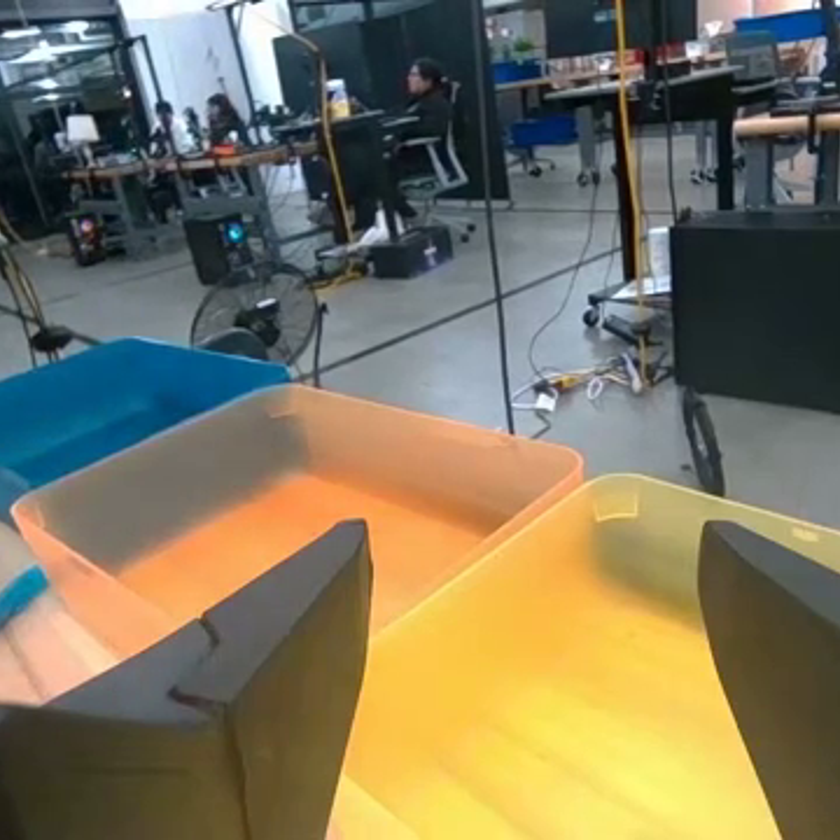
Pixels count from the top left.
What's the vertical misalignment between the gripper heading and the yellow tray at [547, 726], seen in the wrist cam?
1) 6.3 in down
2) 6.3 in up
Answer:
1
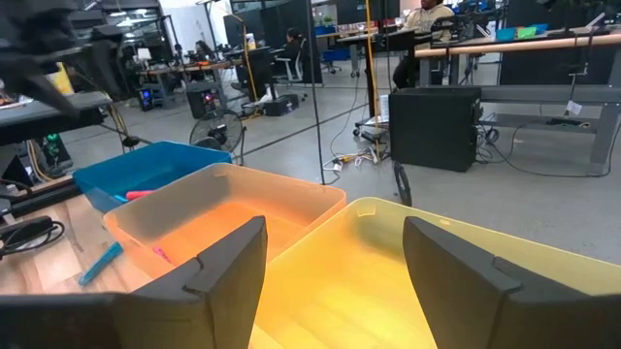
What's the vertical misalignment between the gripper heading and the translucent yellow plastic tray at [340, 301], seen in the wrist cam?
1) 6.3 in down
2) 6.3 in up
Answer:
1
